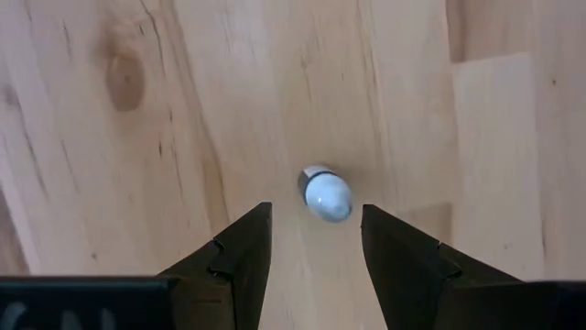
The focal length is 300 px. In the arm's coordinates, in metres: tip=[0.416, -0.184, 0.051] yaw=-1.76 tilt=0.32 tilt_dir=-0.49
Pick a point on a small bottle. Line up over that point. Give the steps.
Small bottle: at (326, 192)
Spot straight below the gripper: (322, 219)
Gap right in the picture ~ 0.001 m
Gap up in the picture ~ 0.010 m
Picture right, in the arm's axes = (cos(yaw), sin(yaw)) = (cos(-1.76), sin(-1.76)) = (-0.188, -0.982)
Picture up, in the arm's axes = (-sin(yaw), cos(yaw)) = (0.982, -0.188)
Move = gap right * picture right + gap up * picture up = 0.001 * (-0.188, -0.982) + 0.010 * (0.982, -0.188) = (0.010, -0.003) m
Target = tip + move = (0.416, -0.184) + (0.010, -0.003) = (0.426, -0.187) m
Length of the move = sqrt(0.010**2 + (-0.003)**2) = 0.010 m
Lined up to begin with (within 0.02 m)? 0.010 < 0.02, so yes
